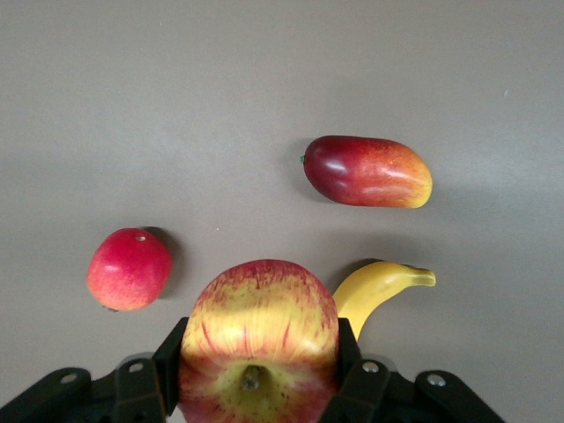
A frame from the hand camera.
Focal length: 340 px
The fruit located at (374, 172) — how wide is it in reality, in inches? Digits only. 2.4
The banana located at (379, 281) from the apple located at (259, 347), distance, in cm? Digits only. 23.9
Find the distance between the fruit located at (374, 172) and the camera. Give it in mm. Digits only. 296
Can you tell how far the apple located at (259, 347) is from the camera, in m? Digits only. 0.118
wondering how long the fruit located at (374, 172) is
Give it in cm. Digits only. 11.5
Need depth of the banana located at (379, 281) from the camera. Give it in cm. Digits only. 33.3
